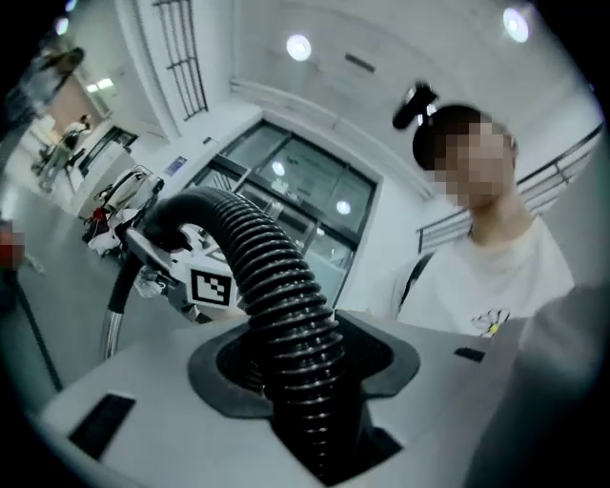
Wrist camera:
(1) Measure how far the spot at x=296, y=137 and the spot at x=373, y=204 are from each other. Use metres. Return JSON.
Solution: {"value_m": 2.61}
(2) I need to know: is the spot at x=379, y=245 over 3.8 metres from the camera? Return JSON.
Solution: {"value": false}
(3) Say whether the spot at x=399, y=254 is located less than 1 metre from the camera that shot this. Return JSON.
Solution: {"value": false}
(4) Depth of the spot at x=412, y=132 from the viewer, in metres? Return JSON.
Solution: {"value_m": 2.49}
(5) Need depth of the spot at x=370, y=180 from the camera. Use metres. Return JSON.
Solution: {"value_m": 3.51}
